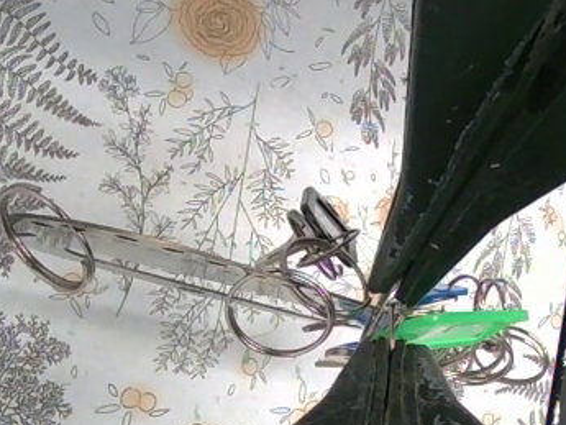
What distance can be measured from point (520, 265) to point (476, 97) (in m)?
0.32

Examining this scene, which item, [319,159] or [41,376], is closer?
[41,376]

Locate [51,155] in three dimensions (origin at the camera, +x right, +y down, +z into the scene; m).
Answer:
(-0.107, -0.026, 0.362)

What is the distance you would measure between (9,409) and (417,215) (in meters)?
0.27

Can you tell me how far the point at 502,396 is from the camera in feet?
1.27

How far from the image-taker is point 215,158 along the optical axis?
14.84 inches

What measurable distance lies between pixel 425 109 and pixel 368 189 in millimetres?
274

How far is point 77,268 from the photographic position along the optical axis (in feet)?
1.17

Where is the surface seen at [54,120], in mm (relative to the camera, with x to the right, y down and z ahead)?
(-106, -43, 364)

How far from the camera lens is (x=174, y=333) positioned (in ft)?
1.18

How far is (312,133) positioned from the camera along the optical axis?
1.276 ft

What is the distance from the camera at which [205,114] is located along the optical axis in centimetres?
37.9

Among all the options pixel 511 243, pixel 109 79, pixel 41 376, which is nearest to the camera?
pixel 41 376

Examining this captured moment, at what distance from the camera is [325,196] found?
1.263ft

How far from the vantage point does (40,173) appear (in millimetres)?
360

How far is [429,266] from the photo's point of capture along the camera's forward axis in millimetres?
147

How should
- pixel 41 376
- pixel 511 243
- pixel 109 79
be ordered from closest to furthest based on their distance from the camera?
pixel 41 376 → pixel 109 79 → pixel 511 243

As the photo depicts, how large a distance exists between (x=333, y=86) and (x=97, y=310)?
0.556ft

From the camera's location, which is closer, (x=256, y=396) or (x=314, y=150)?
(x=256, y=396)

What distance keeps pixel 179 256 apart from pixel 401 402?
10.69 inches

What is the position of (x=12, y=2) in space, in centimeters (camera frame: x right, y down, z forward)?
(-12.5, -9.8, 36.9)

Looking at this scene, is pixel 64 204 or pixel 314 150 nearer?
pixel 64 204

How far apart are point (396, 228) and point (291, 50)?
26.6 centimetres
